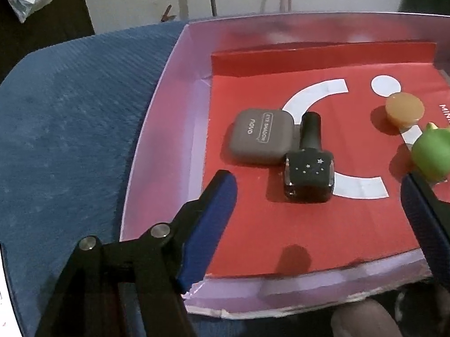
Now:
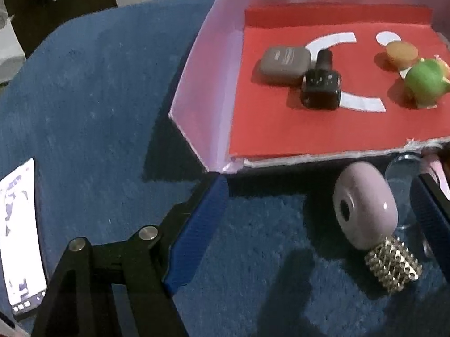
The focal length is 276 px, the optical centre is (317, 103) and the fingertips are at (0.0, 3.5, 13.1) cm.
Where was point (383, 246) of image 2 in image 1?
out of view
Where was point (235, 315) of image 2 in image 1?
out of view
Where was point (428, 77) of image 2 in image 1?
[441, 153]
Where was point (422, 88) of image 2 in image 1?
[433, 166]
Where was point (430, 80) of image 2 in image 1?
[443, 156]
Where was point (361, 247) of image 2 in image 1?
out of view
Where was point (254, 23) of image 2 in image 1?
[224, 72]
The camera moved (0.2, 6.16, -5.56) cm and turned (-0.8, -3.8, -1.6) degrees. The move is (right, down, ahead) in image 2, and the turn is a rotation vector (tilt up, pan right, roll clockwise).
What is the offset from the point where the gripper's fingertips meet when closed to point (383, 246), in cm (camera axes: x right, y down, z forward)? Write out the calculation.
Same point in image 1: out of view, so can't triangulate
Depth by eye ≈ 13.7 cm
Right of the camera ≈ 3.7 cm
Down from the camera ≈ 8.1 cm
Offset = (right, down, depth) - fingertips = (3.7, 8.1, 13.7) - (0.0, 3.5, 13.1) = (3.7, 4.6, 0.6) cm
Between the fingers? no
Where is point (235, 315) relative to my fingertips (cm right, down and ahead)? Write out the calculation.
Same point in image 1: out of view, so can't triangulate
Depth by eye ≈ 12.0 cm
Right of the camera ≈ -4.7 cm
Down from the camera ≈ 12.3 cm
Offset = (right, down, depth) - fingertips = (-4.7, 12.3, 12.0) - (0.0, 3.5, 13.1) = (-4.7, 8.8, -1.1) cm
Between the fingers? no
